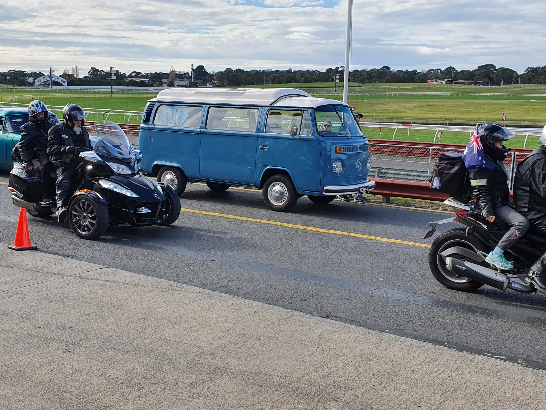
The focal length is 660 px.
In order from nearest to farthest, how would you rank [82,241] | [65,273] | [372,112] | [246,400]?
1. [246,400]
2. [65,273]
3. [82,241]
4. [372,112]

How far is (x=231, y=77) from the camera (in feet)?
202

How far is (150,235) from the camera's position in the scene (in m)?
9.65

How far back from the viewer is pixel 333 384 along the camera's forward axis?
449 centimetres

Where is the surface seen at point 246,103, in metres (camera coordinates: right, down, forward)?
(-0.50, -1.90, 12.41)

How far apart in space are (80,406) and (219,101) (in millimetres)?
9276

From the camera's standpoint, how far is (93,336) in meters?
5.26

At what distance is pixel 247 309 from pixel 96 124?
5154 millimetres

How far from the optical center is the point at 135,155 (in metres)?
9.98

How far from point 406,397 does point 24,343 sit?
2867 mm

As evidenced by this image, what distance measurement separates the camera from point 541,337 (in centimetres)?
574

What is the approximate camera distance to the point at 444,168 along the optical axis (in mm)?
6785

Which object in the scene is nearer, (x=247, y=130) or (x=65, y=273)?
(x=65, y=273)

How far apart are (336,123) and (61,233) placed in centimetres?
526

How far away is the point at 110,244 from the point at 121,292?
8.51 feet

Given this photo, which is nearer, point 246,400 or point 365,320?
point 246,400

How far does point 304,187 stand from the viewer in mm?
11848

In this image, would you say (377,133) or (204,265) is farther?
(377,133)

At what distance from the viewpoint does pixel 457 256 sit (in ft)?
23.0

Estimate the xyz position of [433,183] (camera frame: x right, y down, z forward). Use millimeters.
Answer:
(1643, -216, 6845)

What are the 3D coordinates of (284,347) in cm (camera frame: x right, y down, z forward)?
(9, 111, 518)

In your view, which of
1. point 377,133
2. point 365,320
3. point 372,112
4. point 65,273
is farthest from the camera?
point 372,112

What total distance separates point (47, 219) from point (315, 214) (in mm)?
4628
